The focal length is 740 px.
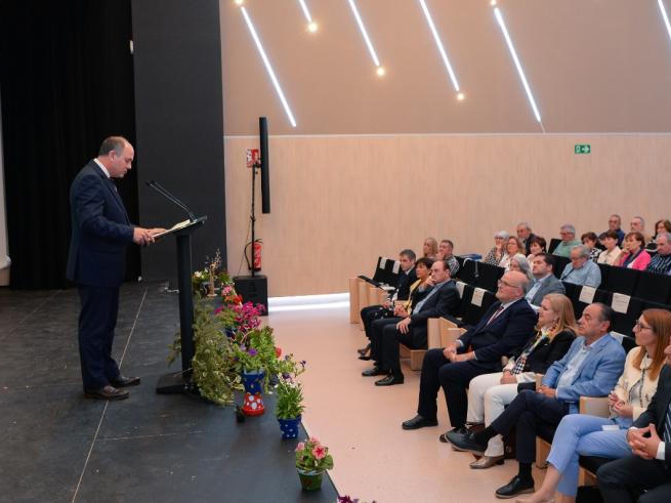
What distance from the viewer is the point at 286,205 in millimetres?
9869

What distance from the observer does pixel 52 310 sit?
6630mm

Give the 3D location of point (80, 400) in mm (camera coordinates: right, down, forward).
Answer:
(-1302, 758, 3758)

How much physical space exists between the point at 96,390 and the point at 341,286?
6.48m

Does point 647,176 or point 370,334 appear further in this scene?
point 647,176

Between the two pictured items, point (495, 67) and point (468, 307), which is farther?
point (495, 67)

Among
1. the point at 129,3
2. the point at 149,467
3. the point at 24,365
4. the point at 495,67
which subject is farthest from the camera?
the point at 495,67

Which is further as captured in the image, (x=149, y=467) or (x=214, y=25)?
(x=214, y=25)

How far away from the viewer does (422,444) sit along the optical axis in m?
4.65

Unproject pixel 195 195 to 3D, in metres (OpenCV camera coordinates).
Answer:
(-1.68, -0.68, 8.85)

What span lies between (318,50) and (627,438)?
7647mm

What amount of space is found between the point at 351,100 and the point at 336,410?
18.5 feet

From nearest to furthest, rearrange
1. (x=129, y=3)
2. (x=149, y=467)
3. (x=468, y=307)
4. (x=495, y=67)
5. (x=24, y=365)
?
(x=149, y=467), (x=24, y=365), (x=468, y=307), (x=129, y=3), (x=495, y=67)

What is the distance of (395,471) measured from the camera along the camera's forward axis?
4.22 metres

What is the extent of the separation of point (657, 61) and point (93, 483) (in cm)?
1073

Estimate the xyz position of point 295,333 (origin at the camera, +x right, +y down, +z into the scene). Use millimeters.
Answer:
(-443, 907, 8176)

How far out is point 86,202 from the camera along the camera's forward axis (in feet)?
11.5

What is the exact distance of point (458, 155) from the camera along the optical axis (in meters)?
10.4

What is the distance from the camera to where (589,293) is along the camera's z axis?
5.69 meters

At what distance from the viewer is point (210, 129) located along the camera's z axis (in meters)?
8.88

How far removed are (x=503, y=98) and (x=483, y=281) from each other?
13.4ft

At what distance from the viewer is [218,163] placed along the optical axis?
8.91m

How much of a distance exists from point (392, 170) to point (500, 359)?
5706 mm
